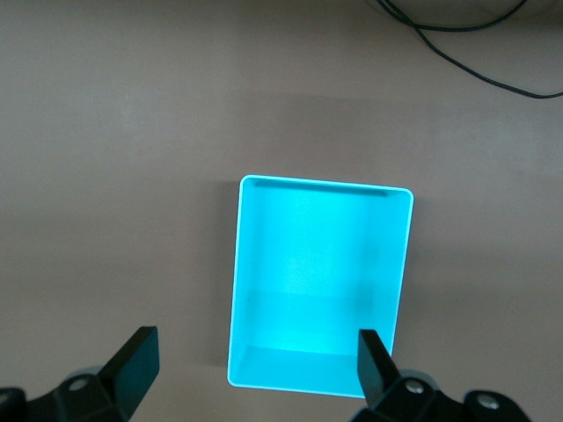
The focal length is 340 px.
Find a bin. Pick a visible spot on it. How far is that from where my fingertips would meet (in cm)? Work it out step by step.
Where the fingertips would meet: pixel (261, 336), depth ≈ 16.4 cm
Bin: pixel (320, 265), depth ≈ 58.9 cm
Forward = object depth - fingertip depth = 58.9 - 16.4 = 42.5 cm
Right of the fingertips ≈ 7.5 cm
Down from the fingertips ≈ 3.1 cm
Distance = √(forward² + right² + down²) = √(42.5² + 7.5² + 3.1²) = 43.3 cm
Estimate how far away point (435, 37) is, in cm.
53.9
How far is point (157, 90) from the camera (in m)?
0.560
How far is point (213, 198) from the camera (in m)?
0.580
